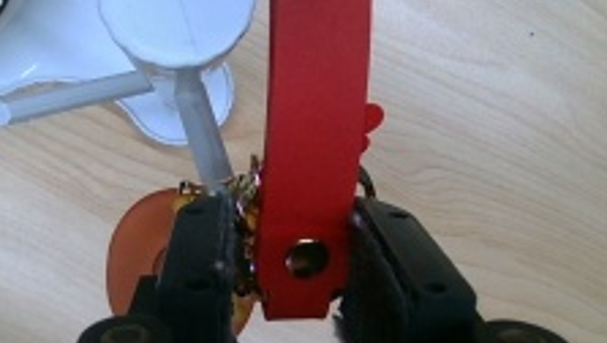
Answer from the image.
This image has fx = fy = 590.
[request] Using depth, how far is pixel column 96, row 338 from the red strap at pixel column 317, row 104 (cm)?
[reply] 4.7 cm
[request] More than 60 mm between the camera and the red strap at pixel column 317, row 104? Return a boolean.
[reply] true
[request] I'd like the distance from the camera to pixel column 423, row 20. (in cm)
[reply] 35.1 cm
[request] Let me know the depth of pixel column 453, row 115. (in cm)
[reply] 35.9 cm
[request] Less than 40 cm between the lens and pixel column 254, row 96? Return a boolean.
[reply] true
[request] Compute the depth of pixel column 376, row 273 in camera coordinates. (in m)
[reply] 0.087 m
